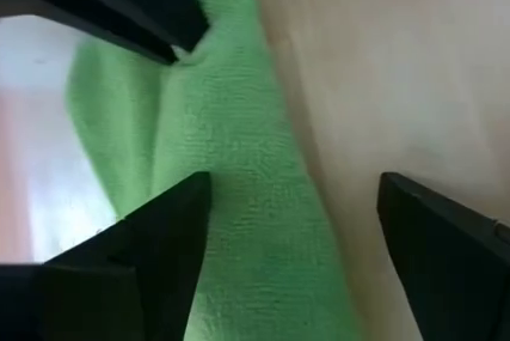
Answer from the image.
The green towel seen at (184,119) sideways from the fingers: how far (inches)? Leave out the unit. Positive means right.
-1.3
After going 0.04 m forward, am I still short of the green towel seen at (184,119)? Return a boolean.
False
